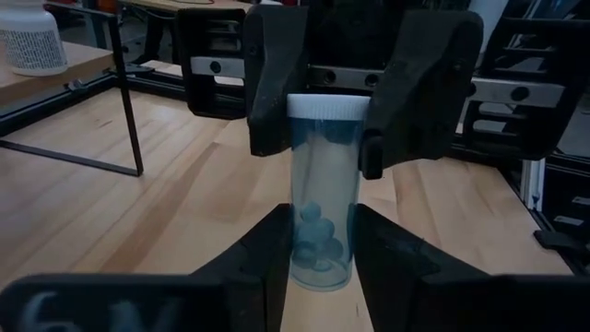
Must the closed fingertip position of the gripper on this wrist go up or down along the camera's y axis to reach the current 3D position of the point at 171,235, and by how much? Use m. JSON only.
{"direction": "down", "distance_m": 0.049}

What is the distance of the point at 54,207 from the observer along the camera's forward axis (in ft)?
1.02

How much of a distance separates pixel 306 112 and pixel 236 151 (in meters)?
0.38

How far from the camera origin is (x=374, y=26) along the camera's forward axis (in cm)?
14.5

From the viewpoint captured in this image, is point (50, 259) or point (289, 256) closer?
point (289, 256)

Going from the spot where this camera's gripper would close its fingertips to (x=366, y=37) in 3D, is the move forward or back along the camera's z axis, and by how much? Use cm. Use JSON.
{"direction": "forward", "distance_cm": 3.6}

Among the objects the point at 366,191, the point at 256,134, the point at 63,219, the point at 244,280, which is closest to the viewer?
the point at 244,280

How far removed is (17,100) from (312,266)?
243 millimetres

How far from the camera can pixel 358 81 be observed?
0.14 m

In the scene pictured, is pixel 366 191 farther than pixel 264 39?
Yes

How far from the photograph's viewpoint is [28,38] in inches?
8.08

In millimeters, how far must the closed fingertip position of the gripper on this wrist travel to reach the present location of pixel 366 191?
325

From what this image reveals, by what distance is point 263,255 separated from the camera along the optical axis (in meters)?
0.07

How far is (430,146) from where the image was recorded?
0.13 meters

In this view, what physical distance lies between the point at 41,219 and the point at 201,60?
267 millimetres

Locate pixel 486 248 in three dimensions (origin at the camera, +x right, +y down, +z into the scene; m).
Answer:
(0.229, 0.096, 0.357)

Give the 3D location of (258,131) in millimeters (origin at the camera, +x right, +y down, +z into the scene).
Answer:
(-11, -11, 84)

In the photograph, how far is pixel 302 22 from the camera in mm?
126

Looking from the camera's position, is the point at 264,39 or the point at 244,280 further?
the point at 264,39

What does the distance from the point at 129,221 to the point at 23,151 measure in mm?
207

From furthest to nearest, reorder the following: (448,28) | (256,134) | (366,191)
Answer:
(366,191) > (448,28) > (256,134)

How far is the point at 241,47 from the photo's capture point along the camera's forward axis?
0.16 m

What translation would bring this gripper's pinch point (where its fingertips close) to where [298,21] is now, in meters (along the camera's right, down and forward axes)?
(-0.010, -0.082, 0.017)

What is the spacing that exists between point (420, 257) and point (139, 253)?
0.926ft

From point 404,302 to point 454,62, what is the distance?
0.310 feet

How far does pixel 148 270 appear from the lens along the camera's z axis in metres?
0.27

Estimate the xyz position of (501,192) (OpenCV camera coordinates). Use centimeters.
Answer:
(32.7, 3.7, 47.3)
